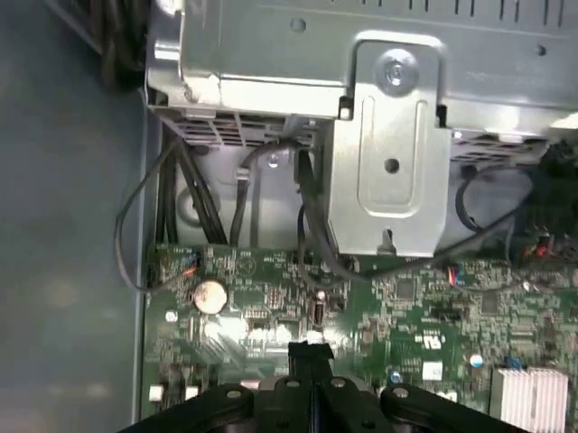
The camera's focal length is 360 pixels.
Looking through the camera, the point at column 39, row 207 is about twelve centimetres away.
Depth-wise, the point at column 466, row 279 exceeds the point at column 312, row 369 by eleven centimetres.
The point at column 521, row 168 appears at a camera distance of twenty-two centimetres.
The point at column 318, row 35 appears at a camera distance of fourteen centimetres.
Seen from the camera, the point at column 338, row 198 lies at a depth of fourteen centimetres.
